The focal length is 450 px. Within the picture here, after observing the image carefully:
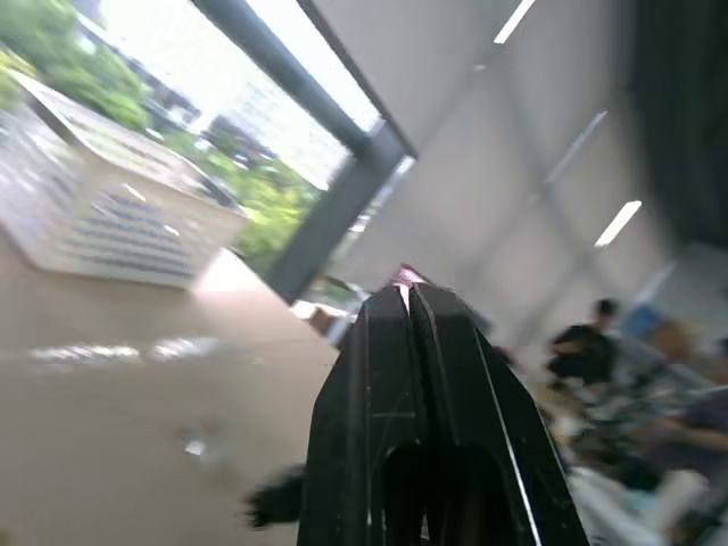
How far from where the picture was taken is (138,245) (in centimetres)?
51.7

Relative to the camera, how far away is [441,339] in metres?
0.07

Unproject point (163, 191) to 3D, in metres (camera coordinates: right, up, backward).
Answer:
(-0.219, 0.090, -0.490)

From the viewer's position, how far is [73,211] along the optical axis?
0.43 m

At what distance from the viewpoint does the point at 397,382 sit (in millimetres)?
64

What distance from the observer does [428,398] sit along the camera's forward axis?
0.06 meters

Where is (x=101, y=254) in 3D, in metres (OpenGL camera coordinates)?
(-0.286, 0.021, -0.489)

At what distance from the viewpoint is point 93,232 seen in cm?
46.3

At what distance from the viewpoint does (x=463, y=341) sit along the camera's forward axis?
70 mm

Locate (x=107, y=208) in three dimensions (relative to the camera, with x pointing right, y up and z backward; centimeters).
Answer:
(-26.1, 6.7, -45.6)

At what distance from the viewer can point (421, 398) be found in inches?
2.48

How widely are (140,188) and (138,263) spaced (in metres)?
0.11

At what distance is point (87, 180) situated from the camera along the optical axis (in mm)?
423
